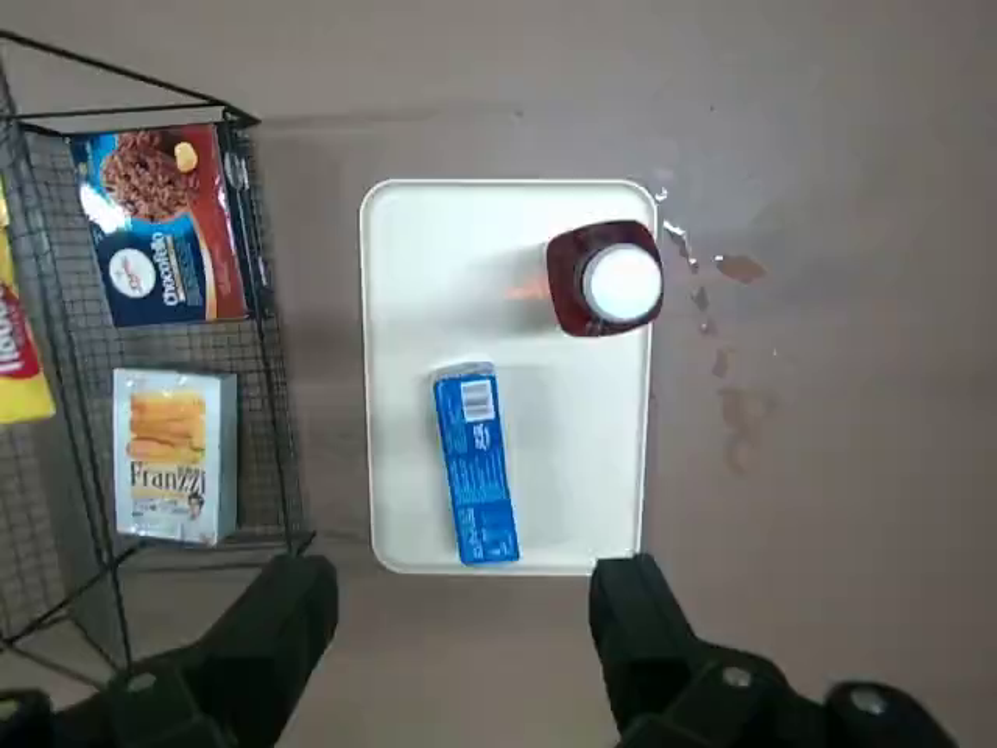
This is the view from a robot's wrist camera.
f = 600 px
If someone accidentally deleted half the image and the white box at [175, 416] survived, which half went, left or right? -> right
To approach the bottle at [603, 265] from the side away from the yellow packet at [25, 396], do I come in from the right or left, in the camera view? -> right
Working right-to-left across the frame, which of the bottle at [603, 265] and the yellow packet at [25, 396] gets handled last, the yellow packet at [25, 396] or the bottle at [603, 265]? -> the yellow packet
